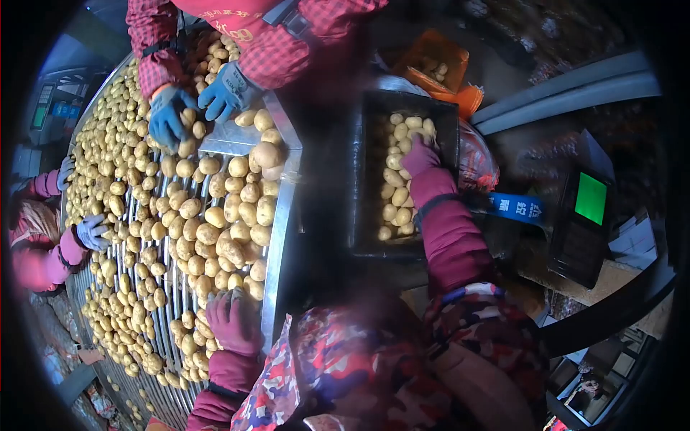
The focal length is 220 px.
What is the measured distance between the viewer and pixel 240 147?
1.290 feet

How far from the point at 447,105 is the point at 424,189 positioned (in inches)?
9.64

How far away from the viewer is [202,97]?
11.41 inches

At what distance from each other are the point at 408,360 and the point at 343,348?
6.0 cm

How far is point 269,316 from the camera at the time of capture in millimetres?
360

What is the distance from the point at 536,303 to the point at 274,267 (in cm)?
179.6

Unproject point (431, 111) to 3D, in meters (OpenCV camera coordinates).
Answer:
(0.241, -0.293, 0.541)

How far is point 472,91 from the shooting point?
61.7 centimetres

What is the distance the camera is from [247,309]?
35.2 cm

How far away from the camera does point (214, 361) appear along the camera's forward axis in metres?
0.294

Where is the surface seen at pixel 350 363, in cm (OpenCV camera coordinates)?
(0.4, 12.4, 15.6)

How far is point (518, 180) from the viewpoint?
1.094 metres

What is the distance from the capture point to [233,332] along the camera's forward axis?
31.6 cm

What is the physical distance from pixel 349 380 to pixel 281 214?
283 mm

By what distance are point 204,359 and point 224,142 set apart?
50.2 centimetres

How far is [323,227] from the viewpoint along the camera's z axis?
861 mm

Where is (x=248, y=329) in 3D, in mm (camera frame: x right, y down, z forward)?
(-178, 208, 337)
